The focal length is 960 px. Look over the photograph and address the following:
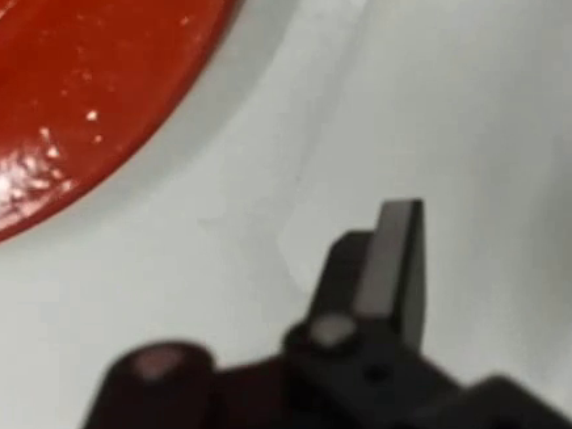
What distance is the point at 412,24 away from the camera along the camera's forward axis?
212mm

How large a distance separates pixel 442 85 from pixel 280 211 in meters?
0.099

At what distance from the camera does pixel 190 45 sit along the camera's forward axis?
0.855 feet

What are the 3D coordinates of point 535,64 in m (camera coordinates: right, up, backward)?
(0.051, 0.031, -0.193)

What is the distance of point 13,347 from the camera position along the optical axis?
32.8 cm

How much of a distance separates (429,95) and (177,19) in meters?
0.077

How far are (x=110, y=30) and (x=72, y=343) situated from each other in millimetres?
108

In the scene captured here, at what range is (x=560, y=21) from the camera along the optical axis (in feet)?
0.606

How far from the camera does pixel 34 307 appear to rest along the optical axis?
321 mm

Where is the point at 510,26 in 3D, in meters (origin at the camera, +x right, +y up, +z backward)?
(0.046, 0.039, -0.194)

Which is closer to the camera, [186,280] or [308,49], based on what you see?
[308,49]

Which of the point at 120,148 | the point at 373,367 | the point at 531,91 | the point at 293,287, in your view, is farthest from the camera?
the point at 293,287

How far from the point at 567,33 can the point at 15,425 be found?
233 millimetres

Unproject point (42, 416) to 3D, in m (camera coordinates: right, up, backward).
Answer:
(-0.075, -0.063, -0.339)

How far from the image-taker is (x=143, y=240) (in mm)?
308

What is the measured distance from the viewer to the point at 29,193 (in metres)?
0.282

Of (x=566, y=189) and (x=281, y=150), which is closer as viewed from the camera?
(x=566, y=189)

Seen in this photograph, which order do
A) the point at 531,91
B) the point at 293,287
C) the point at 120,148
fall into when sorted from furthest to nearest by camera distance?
the point at 293,287
the point at 120,148
the point at 531,91

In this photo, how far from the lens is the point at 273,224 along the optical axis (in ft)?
0.994

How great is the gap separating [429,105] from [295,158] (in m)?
0.080

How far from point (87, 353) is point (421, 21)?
0.561ft

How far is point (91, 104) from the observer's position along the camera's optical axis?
0.274 metres

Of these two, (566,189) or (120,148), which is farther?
(120,148)
